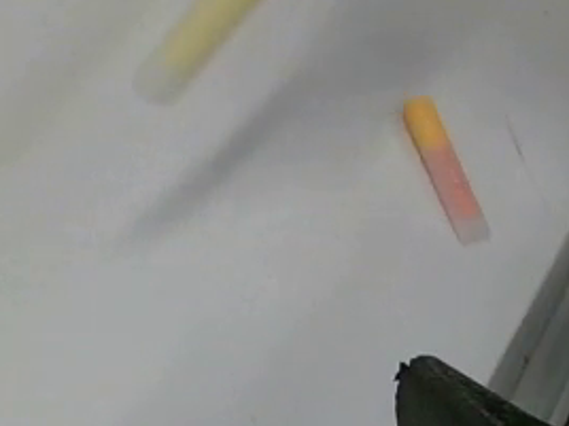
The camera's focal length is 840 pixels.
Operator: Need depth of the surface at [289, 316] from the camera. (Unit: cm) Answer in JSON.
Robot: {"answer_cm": 53.5}
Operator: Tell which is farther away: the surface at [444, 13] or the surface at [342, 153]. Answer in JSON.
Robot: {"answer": "surface at [444, 13]"}
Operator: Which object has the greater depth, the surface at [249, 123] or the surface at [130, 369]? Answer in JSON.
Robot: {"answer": "surface at [249, 123]"}
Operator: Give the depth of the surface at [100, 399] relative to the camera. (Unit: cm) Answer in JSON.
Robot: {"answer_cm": 47.0}
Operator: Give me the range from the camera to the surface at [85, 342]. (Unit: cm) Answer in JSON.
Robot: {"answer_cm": 48.4}
